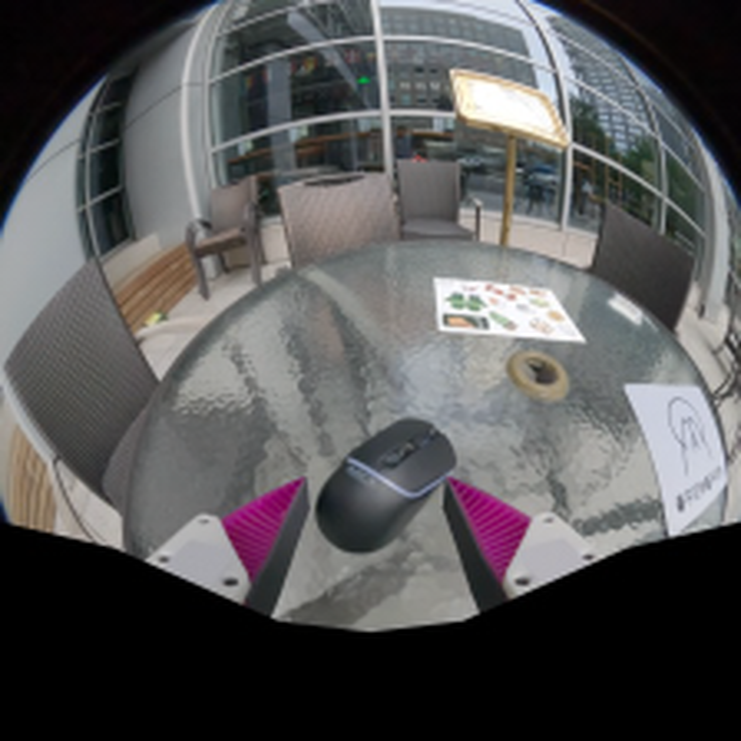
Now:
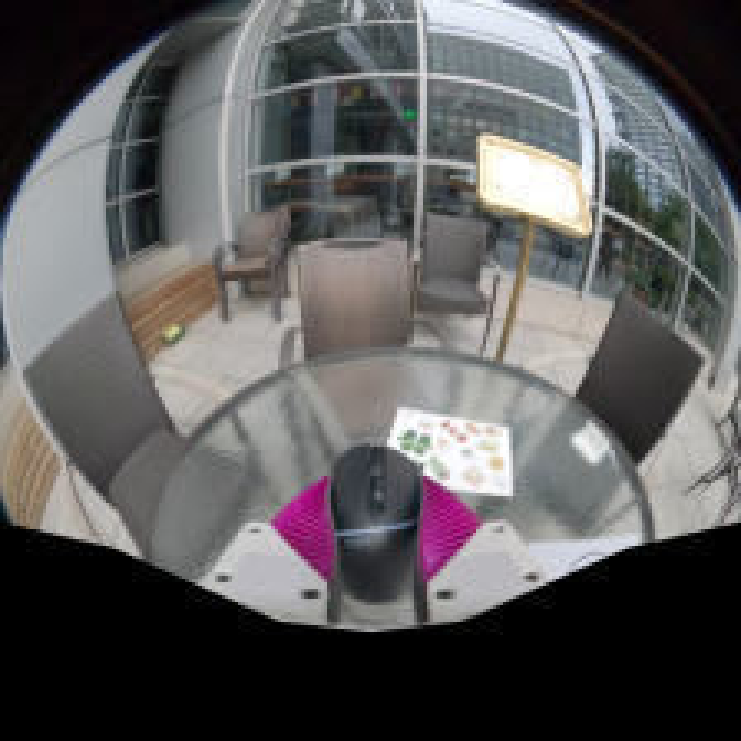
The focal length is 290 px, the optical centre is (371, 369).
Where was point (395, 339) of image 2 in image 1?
hidden
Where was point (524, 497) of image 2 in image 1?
[595, 344]
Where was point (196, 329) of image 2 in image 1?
[177, 312]
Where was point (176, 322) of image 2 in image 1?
[156, 309]
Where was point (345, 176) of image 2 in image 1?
[308, 140]
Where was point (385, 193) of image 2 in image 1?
[352, 149]
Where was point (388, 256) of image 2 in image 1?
[372, 186]
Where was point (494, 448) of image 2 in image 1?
[546, 304]
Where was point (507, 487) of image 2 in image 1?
[577, 334]
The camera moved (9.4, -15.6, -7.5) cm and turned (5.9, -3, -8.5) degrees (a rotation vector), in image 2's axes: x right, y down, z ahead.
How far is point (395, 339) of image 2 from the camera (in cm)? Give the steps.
In image 1: hidden, so can't triangulate
Depth by eye ≈ 131.1 cm
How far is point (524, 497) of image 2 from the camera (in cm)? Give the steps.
In image 1: (595, 344)
Lens distortion: too large to triangulate
Depth by eye ≈ 37.4 cm
